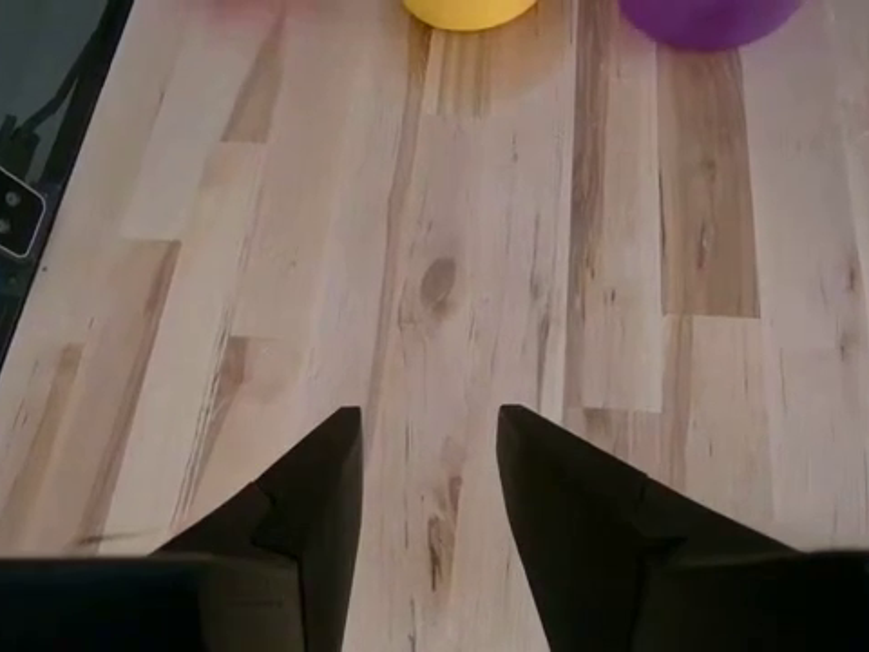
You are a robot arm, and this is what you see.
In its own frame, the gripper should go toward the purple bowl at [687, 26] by 0.154 meters right and 0.099 meters up.
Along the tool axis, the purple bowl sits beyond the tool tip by 0.260 meters.
